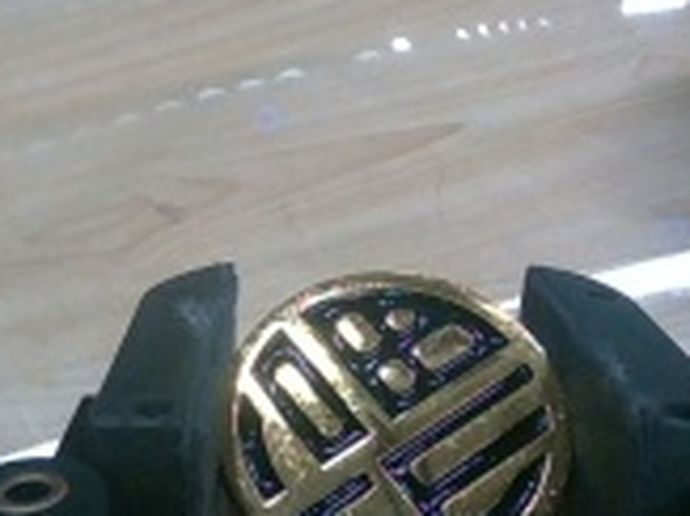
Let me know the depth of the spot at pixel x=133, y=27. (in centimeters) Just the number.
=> 32.1
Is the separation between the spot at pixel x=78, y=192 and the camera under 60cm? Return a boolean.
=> True
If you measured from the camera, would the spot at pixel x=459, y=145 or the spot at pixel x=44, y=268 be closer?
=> spot at pixel x=44, y=268
